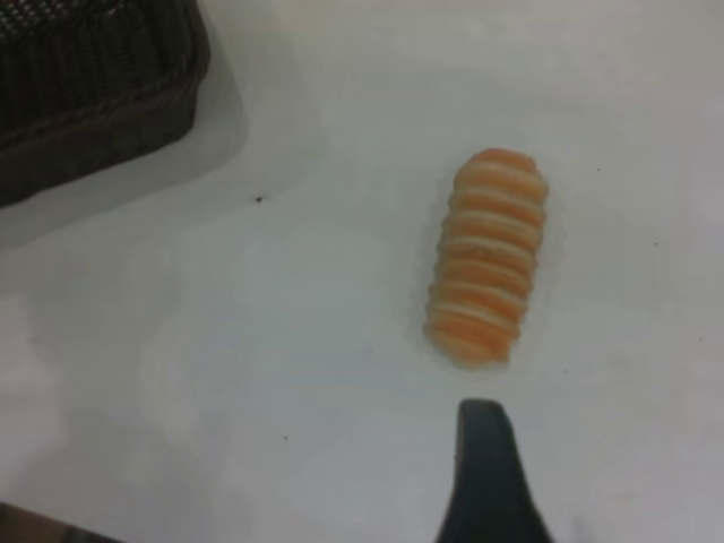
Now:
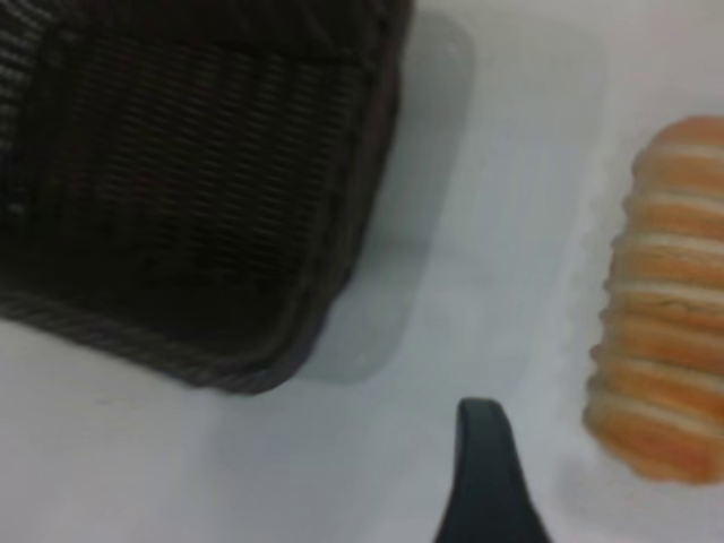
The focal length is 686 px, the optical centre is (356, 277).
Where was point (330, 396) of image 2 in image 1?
[238, 330]
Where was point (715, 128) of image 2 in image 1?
[502, 156]
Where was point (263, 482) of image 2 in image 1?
[176, 395]
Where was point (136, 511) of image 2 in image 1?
[55, 426]
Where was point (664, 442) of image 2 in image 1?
[471, 328]
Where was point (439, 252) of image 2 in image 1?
[325, 232]
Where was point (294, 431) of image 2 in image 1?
[206, 356]
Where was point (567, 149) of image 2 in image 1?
[413, 173]
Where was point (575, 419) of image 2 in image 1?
[415, 338]
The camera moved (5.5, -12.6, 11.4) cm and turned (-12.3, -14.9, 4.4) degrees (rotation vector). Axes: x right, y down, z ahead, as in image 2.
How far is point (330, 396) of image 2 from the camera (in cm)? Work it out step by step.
In image 1: (238, 330)
Lens distortion: small
With the camera's turn undone = (238, 330) rotated by (12.3, 14.9, -4.4) degrees = (417, 184)
Disparity in y = 184 − 396 = -212 px
Pixels from centre = 184 − 277 = -93 px
Depth = (focal length × move down − pixels from centre × move ahead) ÷ disparity = (686 × (-12.6) − (-93) × 11.4) ÷ (-212) = (-8643.6 − (-1060.2)) ÷ (-212) = -7583.4 ÷ (-212) = 35.8 cm
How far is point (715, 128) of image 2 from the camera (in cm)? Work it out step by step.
In image 1: (502, 156)
Lens distortion: small
With the camera's turn undone = (502, 156) rotated by (12.3, 14.9, -4.4) degrees = (705, -47)
Disparity in y = -47 − 128 = -175 px
Pixels from centre = -47 − 277 = -324 px
Depth = (focal length × move down − pixels from centre × move ahead) ÷ disparity = (686 × (-12.6) − (-324) × 11.4) ÷ (-175) = (-8643.6 − (-3693.6)) ÷ (-175) = -4950 ÷ (-175) = 28.3 cm
